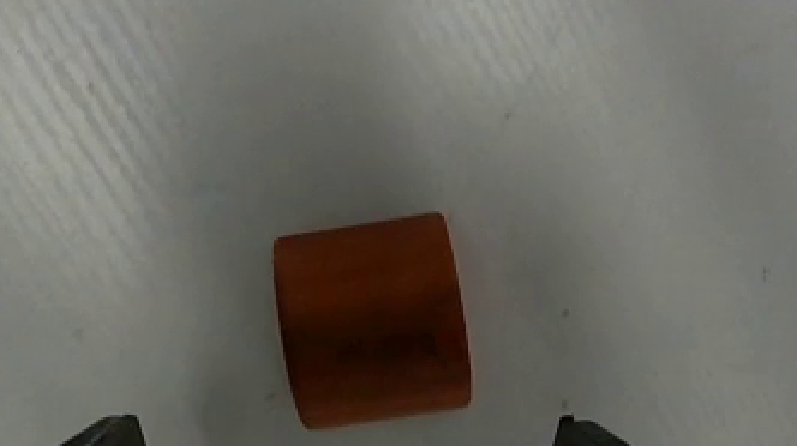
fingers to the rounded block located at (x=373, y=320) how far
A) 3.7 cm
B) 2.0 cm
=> B)
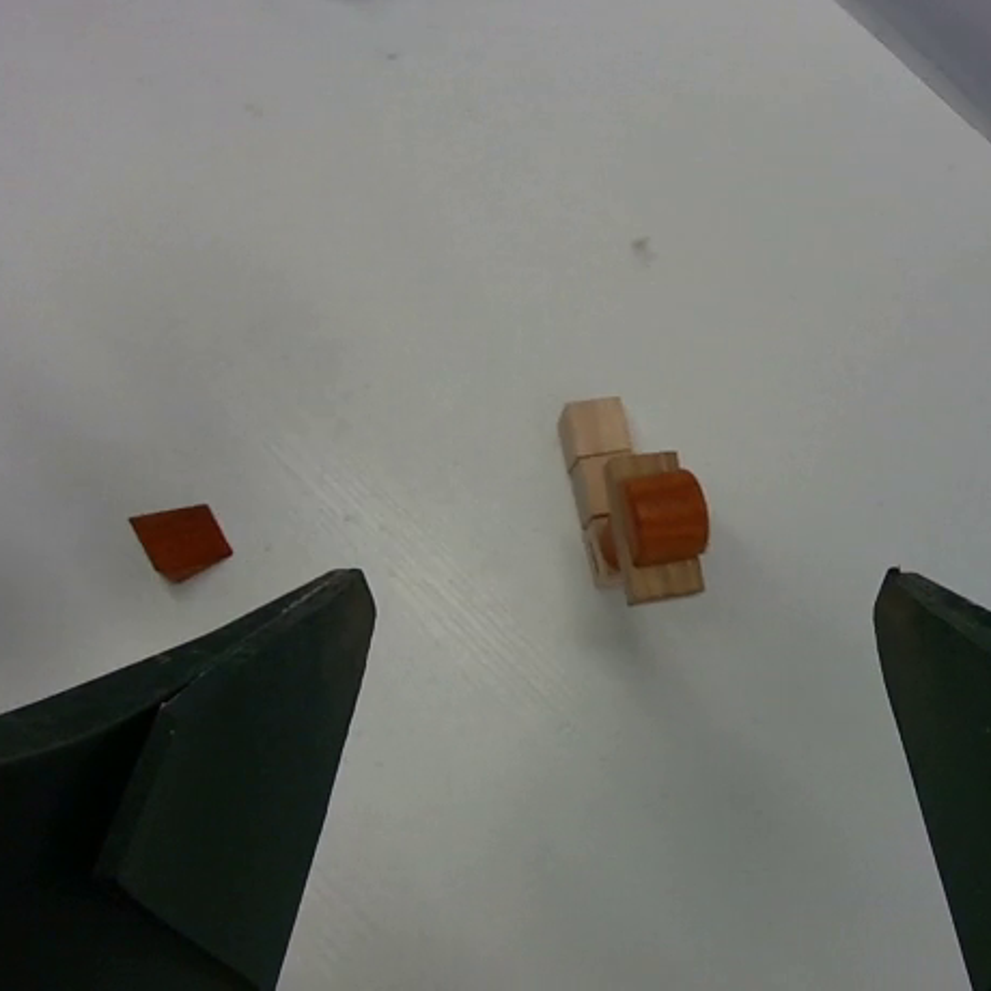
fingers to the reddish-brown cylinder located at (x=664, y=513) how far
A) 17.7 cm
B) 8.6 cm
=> A)
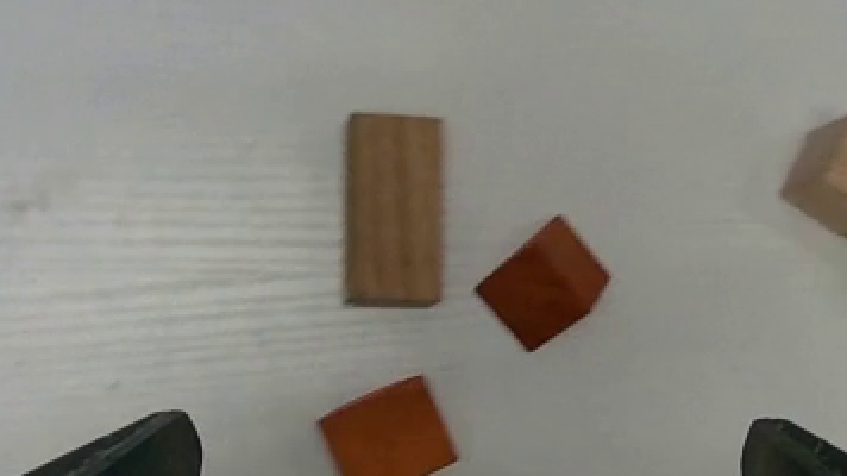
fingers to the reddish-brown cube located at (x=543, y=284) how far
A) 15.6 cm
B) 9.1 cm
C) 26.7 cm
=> A)
